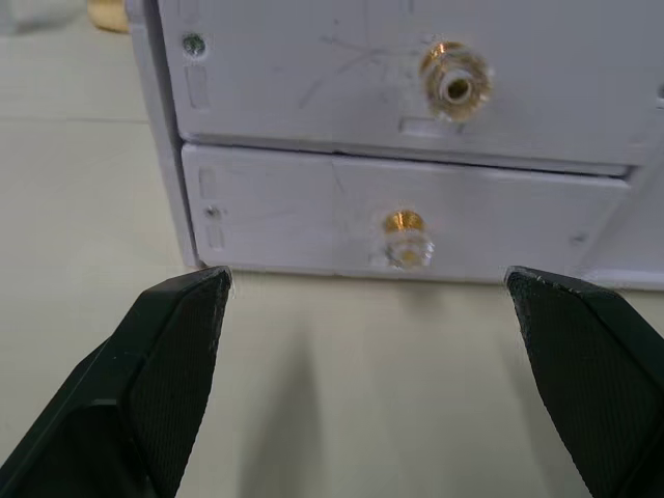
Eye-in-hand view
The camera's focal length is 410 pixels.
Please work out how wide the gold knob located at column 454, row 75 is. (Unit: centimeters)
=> 1.8 cm.
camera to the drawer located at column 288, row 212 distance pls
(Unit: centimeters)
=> 14.6 cm.
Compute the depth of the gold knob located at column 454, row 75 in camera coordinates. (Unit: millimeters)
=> 109 mm.
